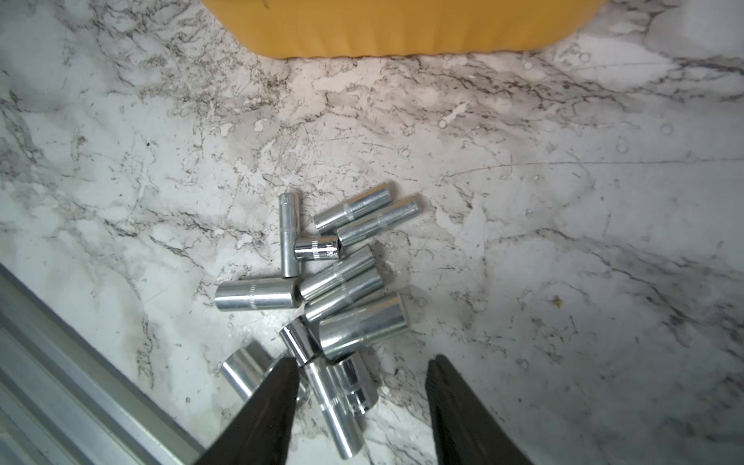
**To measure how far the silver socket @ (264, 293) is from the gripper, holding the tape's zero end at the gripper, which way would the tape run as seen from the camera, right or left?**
left

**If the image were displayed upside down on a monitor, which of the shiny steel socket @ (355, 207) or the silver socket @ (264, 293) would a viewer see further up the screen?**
the silver socket

